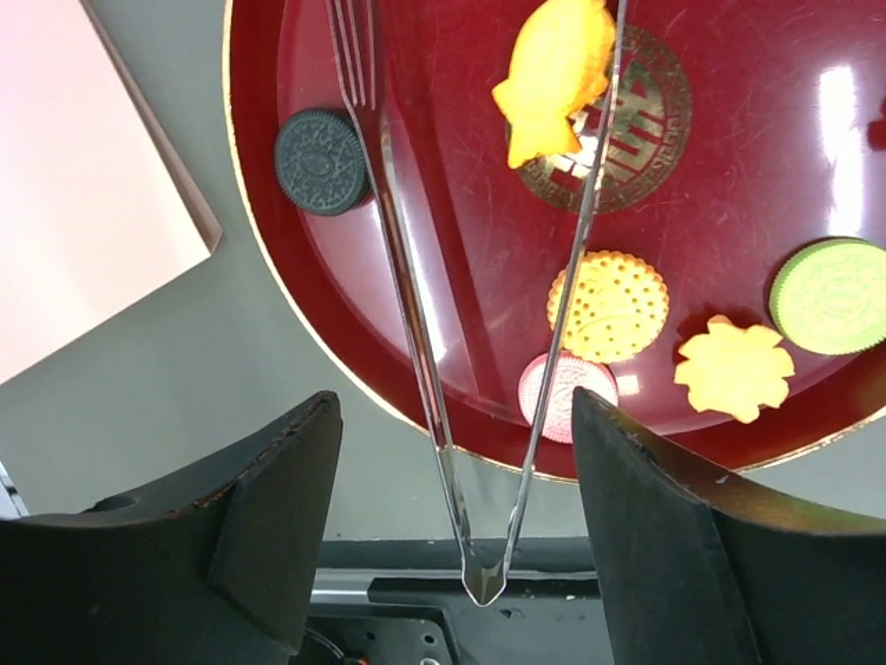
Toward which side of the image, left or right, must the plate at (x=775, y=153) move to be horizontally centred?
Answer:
left
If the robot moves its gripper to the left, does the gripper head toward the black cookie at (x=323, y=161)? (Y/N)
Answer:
Y
